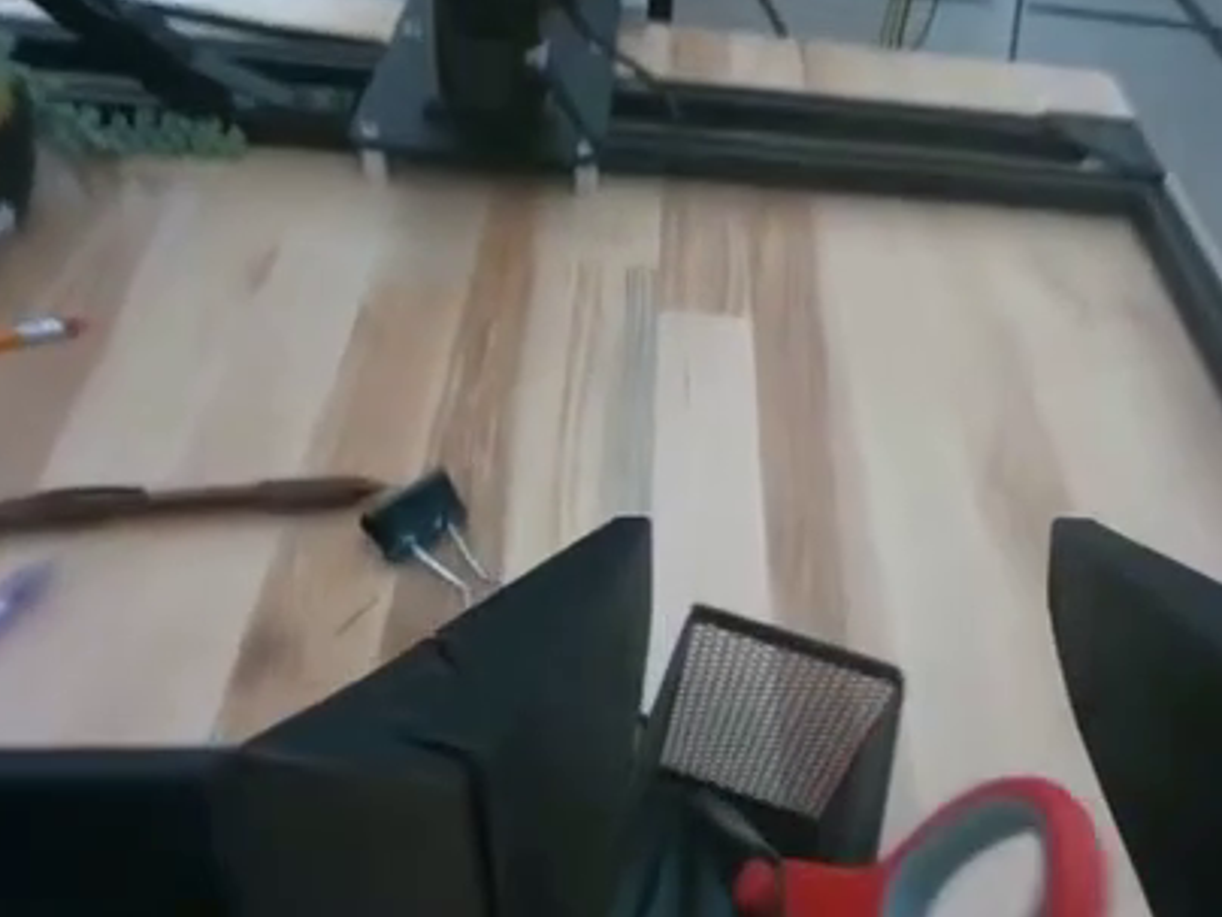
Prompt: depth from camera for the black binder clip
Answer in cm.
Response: 34.9 centimeters, roughly.

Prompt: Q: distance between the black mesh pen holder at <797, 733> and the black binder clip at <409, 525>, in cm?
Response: Just about 17.6 centimeters.

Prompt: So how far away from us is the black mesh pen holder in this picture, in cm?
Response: Looks like 24.1 centimeters.

